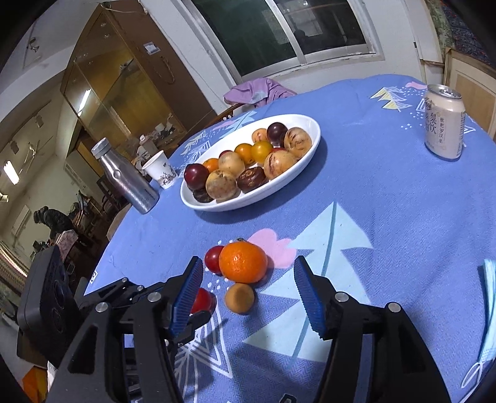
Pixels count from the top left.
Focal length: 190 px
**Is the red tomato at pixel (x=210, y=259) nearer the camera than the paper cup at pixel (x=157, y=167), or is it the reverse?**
red tomato

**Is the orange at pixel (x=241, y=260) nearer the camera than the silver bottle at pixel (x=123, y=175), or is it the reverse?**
orange

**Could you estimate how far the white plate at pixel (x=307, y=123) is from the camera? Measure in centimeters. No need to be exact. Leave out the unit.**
29

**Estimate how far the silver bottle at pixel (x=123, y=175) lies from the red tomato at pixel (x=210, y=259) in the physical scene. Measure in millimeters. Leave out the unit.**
332

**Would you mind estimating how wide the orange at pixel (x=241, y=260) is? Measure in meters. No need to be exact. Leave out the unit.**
0.04

